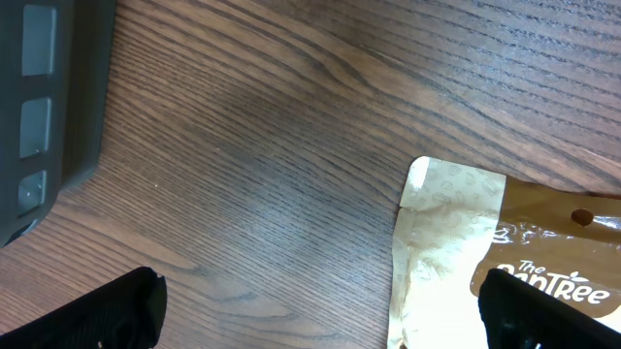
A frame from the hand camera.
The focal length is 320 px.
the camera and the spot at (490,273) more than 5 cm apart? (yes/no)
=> Yes
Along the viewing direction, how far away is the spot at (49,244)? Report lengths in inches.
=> Roughly 9.1 in
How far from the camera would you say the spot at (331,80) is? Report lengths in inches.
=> Roughly 6.0 in
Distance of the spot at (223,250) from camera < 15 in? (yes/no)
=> Yes
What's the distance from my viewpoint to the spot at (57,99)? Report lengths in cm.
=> Roughly 13.7 cm
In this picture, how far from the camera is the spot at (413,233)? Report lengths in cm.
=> Roughly 15.8 cm
